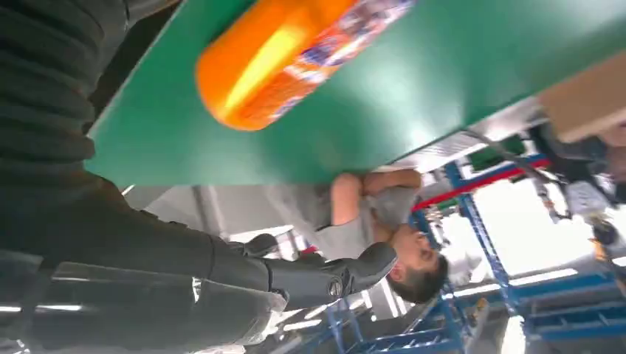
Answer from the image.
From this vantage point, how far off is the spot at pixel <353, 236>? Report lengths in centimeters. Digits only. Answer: 97
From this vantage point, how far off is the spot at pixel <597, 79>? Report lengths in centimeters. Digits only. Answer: 72
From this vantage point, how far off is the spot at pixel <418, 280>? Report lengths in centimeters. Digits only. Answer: 94
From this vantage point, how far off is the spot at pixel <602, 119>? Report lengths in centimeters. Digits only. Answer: 72
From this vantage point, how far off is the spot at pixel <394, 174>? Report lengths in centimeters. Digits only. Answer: 117
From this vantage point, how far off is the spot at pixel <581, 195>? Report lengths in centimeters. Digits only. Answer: 295
